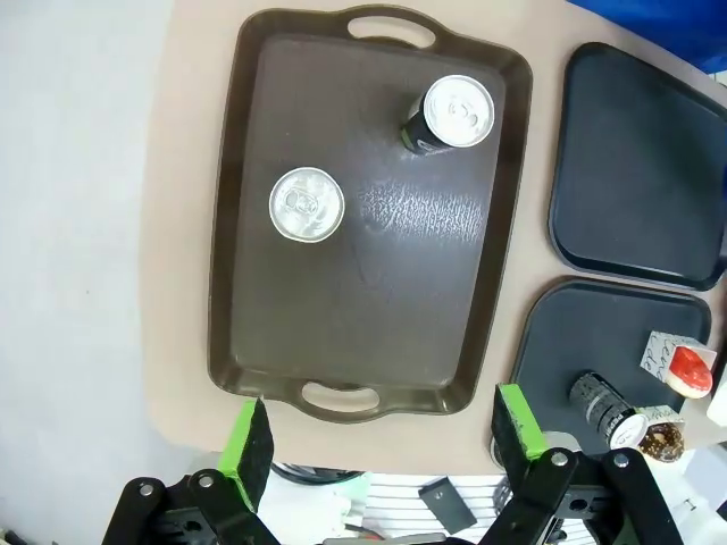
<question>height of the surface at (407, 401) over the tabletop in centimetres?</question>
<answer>1.5 centimetres.</answer>
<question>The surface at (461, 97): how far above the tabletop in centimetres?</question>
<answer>12.1 centimetres.</answer>
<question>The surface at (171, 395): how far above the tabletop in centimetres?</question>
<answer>0.0 centimetres.</answer>
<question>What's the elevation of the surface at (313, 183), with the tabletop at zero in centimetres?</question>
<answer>12.2 centimetres.</answer>
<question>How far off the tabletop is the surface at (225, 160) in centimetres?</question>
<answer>2.3 centimetres.</answer>
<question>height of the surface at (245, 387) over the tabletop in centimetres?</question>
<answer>1.8 centimetres.</answer>
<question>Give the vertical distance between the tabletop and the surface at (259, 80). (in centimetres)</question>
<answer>0.0 centimetres.</answer>
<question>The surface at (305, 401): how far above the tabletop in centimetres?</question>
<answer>2.3 centimetres.</answer>
